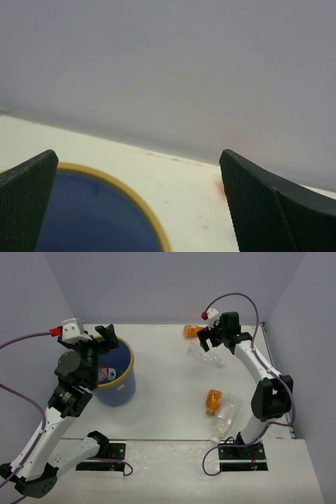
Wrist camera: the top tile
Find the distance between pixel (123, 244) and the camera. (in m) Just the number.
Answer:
0.362
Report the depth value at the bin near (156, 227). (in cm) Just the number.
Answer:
30.9
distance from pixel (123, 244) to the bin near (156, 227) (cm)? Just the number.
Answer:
8.4
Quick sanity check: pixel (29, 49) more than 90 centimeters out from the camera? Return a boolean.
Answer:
False
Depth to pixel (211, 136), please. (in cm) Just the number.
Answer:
79.6
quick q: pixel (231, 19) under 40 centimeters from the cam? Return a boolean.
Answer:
False
